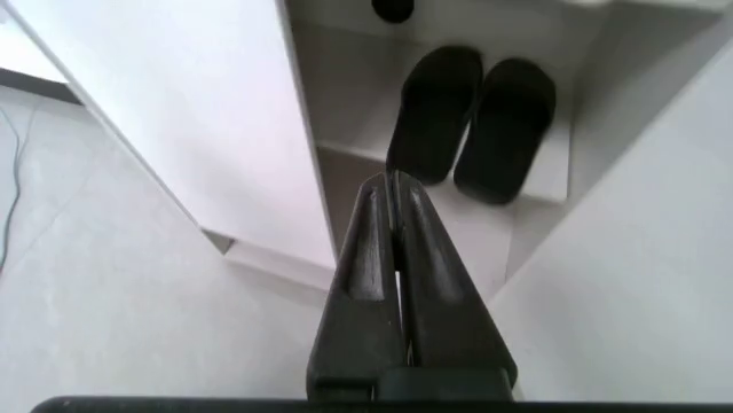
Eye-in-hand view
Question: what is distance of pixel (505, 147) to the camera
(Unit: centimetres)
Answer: 40.1 centimetres.

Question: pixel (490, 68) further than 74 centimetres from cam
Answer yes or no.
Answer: No.

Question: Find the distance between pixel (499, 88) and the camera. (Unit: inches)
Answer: 16.3 inches.

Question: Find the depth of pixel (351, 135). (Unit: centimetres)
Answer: 45.0 centimetres.

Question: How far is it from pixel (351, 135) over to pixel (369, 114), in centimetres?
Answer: 3.9 centimetres.

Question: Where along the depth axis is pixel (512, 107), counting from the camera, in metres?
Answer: 0.408 metres.

